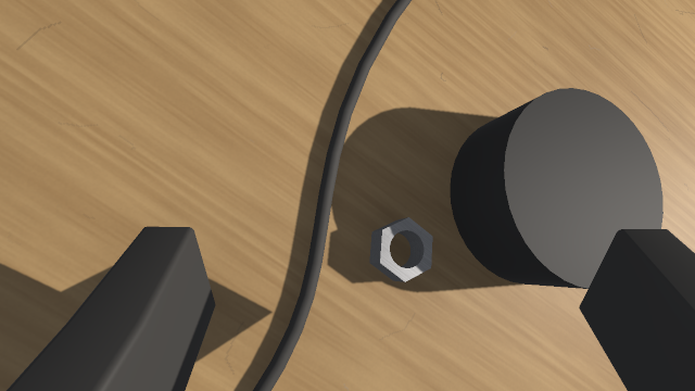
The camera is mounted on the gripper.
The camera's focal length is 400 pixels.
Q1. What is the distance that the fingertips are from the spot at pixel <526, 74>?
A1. 11 centimeters.

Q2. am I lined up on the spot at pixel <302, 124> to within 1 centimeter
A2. Nope.

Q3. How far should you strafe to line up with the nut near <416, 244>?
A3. 1 centimeter to the right.

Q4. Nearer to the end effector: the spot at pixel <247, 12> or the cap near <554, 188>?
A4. The cap near <554, 188>.

